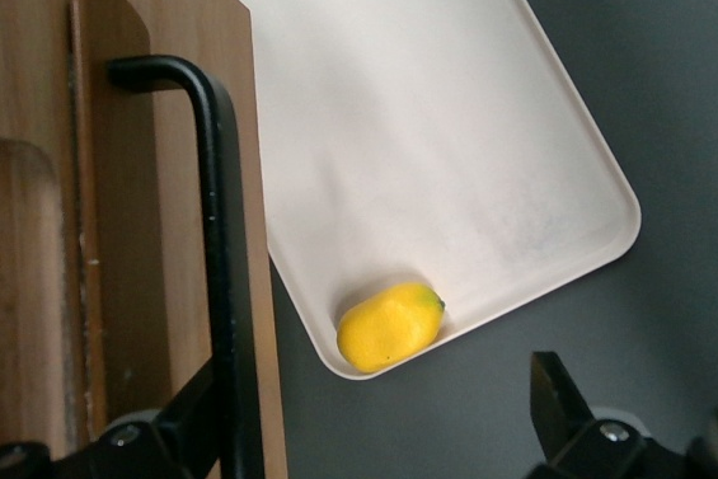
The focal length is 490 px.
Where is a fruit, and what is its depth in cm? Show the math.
Location: (390, 327)
Opposite edges: (340, 353), (442, 300)
Size in the image = sqrt((442 - 340)**2 + (353 - 300)**2) = 115 px
Physical size ~ 8.3 cm
Depth = focal length * physical size / size in the image = 490 * 8.3 / 115 = 35.4 cm
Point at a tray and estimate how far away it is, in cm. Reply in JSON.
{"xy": [419, 78], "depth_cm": 38.8}
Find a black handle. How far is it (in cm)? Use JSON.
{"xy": [217, 269], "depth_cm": 12.4}
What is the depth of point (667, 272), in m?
0.361
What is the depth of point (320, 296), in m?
0.394
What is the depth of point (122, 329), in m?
0.129
